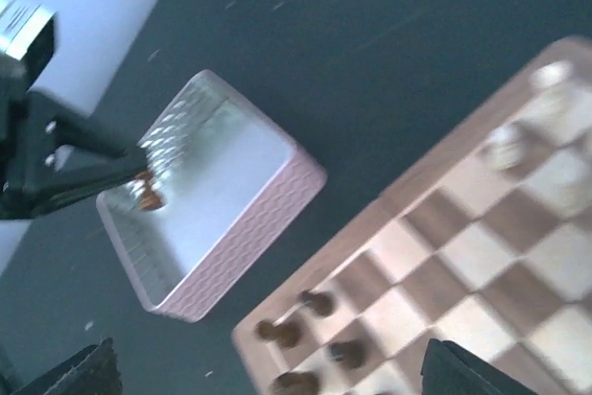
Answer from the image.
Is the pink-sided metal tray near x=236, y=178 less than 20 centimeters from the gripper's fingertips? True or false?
False.
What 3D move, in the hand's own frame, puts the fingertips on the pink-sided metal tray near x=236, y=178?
2.9 centimeters left / 6.0 centimeters down / 29.4 centimeters forward.
